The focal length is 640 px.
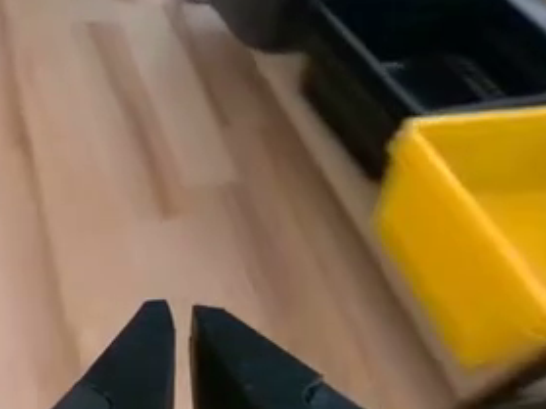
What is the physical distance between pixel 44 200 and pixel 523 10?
0.338 meters

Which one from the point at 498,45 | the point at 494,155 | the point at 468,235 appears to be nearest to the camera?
the point at 468,235

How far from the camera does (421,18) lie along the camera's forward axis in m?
0.495

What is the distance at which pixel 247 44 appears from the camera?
18.83 inches

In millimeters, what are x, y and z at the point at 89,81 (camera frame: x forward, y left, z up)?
(443, 132, 89)

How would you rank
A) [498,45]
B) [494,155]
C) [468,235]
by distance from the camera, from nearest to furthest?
[468,235], [494,155], [498,45]

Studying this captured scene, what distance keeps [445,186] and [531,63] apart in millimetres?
184

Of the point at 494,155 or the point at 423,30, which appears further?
the point at 423,30

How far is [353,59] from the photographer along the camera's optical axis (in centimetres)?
38.4

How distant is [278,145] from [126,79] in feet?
0.398

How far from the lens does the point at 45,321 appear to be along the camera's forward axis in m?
0.310

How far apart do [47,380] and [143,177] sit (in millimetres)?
153

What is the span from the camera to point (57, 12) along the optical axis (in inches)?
19.08

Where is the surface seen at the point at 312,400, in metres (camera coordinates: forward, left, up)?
(0.072, -0.004, -0.022)

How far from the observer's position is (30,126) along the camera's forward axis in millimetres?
396

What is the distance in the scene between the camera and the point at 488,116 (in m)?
0.355

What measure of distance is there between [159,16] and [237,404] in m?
0.489

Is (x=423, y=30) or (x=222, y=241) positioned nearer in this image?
(x=222, y=241)

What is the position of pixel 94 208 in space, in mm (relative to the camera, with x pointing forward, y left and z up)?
(370, 107, -2)

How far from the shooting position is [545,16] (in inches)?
105.08

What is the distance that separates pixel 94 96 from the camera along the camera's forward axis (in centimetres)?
43.5

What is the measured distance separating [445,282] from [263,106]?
21.6 centimetres
